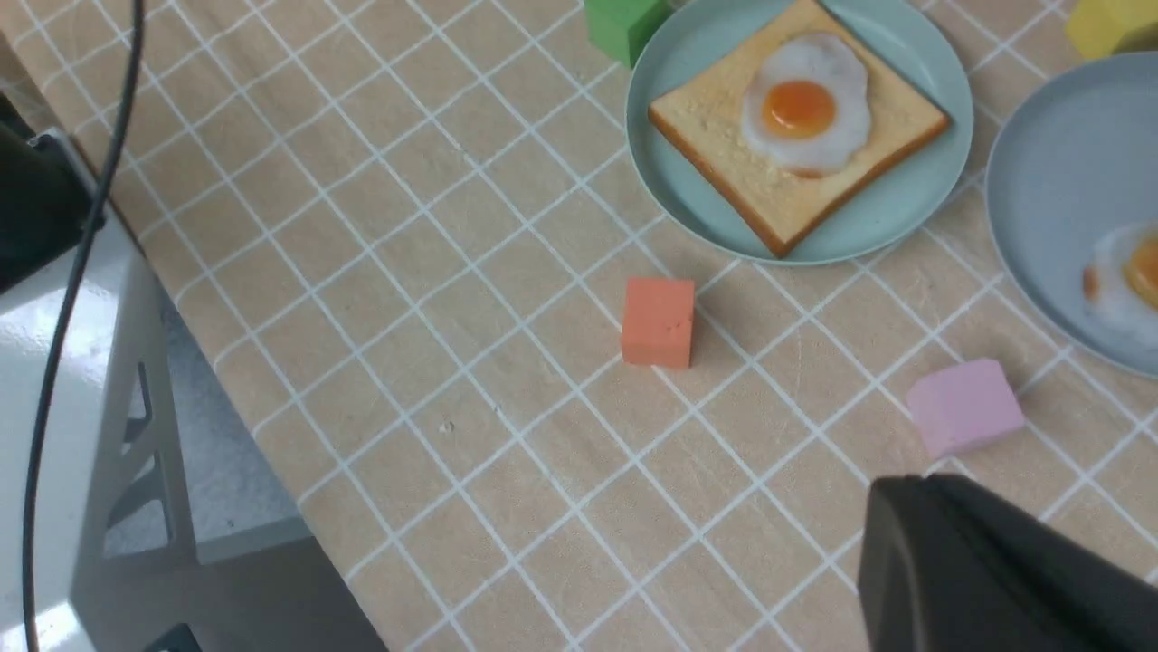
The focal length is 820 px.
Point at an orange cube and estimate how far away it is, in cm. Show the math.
Location: (661, 297)
Opposite edges: (654, 364), (661, 278)
Size in pixels = √((661 - 654)² + (364 - 278)²) = 86 px
True size ≈ 4.4 cm
Distance = focal length × true size / size in pixels = 820 × 4.4 / 86 = 42.0 cm
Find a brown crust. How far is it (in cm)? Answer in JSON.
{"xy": [782, 247], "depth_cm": 43.1}
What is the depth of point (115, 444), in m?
0.508
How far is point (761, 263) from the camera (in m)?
0.445
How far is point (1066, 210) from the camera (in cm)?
43.5
